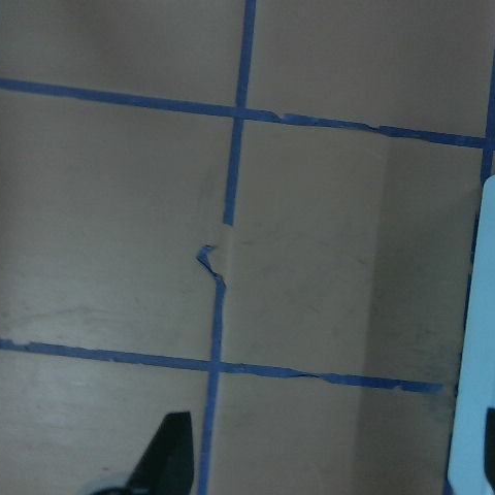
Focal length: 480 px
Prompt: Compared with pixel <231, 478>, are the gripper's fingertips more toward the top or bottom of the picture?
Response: top

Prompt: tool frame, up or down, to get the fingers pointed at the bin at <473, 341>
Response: down

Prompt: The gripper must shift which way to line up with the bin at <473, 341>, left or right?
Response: right

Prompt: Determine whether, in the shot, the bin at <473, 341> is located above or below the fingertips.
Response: above

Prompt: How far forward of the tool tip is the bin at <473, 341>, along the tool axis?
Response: 27.0 centimeters

